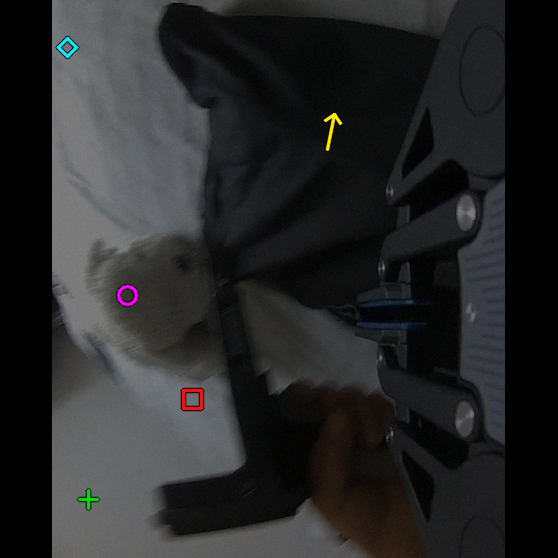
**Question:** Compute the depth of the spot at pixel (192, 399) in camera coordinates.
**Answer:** 732 millimetres

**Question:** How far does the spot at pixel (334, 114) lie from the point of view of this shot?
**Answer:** 167 millimetres

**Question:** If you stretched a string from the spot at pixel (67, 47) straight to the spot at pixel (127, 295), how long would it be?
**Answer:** 311 millimetres

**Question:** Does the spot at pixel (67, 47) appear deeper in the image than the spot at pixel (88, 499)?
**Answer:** No

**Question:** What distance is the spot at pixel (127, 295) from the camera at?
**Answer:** 330 millimetres

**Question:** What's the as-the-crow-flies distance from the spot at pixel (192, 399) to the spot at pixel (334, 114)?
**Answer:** 701 millimetres

